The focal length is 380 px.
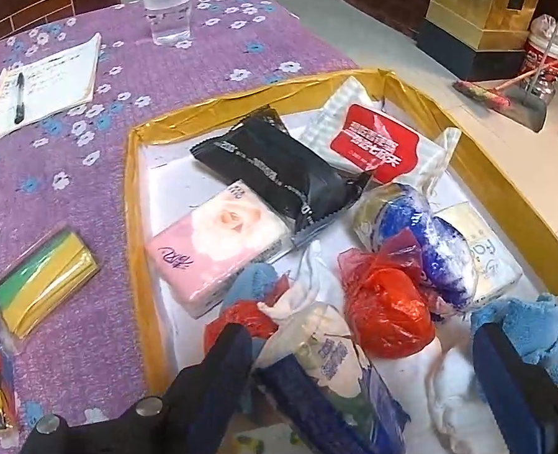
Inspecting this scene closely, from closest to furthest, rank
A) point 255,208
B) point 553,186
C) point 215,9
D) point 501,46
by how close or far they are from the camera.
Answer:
point 255,208 < point 215,9 < point 553,186 < point 501,46

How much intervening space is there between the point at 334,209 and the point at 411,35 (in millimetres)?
2425

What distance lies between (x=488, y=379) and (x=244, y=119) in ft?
0.790

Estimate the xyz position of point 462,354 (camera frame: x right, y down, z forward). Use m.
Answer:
(0.088, 0.063, 0.164)

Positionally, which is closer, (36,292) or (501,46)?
(36,292)

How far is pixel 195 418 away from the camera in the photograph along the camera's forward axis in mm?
77

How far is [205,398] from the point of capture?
8.4 cm

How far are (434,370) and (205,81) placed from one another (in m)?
0.358

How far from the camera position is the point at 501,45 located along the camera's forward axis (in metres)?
1.718

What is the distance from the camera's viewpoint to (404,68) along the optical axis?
189.1cm

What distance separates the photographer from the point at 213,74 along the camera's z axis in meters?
0.400

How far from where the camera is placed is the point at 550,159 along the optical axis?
1.429 metres

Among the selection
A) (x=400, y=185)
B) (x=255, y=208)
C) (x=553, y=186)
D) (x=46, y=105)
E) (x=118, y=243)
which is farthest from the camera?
(x=553, y=186)

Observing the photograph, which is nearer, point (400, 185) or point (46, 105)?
point (400, 185)

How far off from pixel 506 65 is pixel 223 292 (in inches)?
90.79

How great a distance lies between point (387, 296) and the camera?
0.161m

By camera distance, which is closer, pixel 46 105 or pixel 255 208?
pixel 255 208

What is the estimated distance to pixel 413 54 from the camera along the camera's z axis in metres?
2.013

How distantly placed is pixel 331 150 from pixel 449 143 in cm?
8.8

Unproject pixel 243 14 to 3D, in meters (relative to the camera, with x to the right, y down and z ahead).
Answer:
(-0.069, -0.317, 0.515)

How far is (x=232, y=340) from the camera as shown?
0.110 m

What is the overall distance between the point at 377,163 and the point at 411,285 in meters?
0.102

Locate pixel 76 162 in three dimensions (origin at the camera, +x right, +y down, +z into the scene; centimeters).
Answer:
(-18.9, -5.7, 31.2)
